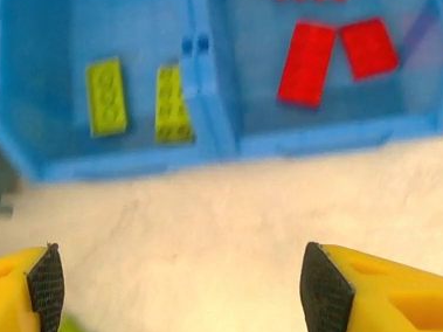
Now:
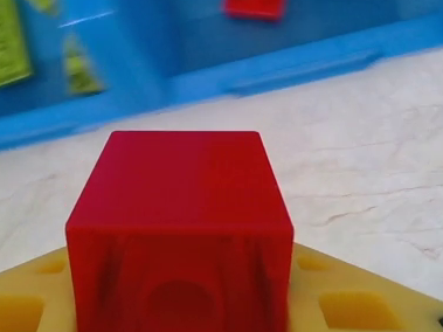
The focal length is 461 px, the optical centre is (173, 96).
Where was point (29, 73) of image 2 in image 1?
[125, 126]
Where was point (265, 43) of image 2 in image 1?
[306, 121]
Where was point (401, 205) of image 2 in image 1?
[402, 251]
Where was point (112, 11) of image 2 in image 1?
[216, 87]
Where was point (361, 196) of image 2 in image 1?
[373, 242]
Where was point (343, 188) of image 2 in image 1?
[359, 234]
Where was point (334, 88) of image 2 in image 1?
[356, 159]
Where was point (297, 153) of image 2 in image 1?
[325, 205]
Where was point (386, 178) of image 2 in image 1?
[392, 229]
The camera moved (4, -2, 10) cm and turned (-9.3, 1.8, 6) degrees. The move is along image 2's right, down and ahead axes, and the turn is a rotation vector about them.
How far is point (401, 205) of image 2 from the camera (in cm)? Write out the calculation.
Match in image 1: (402, 251)
Lens distortion: small
With the camera's turn undone = (402, 251) rotated by (9.3, -1.8, -6) degrees = (387, 147)
Parallax in y = 147 - 205 = -58 px
Pixels from centre = 147 - 96 = 51 px
Depth = (focal length × move down - pixels from centre × move ahead) / parallax = (461 × (-2) - 51 × 10) / (-58) = (-922 - 510) / (-58) = -1432 / (-58) = 24.7 cm
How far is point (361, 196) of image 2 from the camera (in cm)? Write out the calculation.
Match in image 1: (373, 242)
Lens distortion: small
With the camera's turn undone = (373, 242) rotated by (9.3, -1.8, -6) degrees = (359, 142)
Parallax in y = 142 - 196 = -54 px
Pixels from centre = 142 - 96 = 46 px
Depth = (focal length × move down - pixels from centre × move ahead) / parallax = (461 × (-2) - 46 × 10) / (-54) = (-922 - 460) / (-54) = -1382 / (-54) = 25.6 cm
